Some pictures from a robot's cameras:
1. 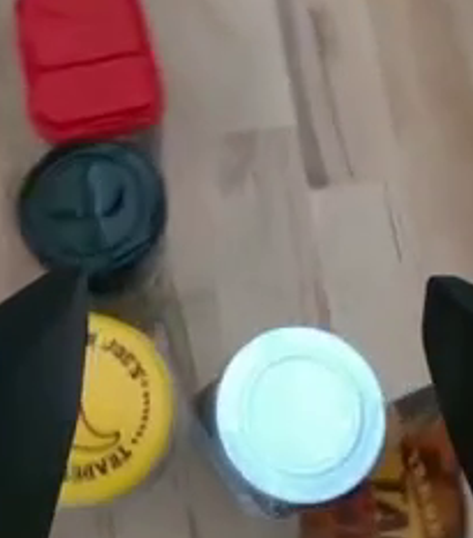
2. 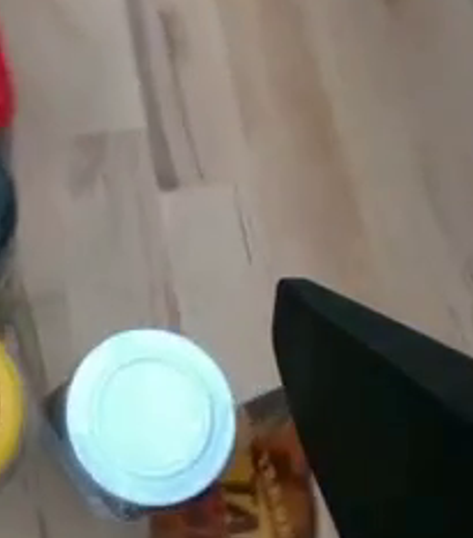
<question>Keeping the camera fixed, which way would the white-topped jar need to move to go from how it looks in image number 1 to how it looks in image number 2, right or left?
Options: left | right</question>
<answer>left</answer>
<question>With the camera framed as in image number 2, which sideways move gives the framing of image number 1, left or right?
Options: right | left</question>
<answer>left</answer>
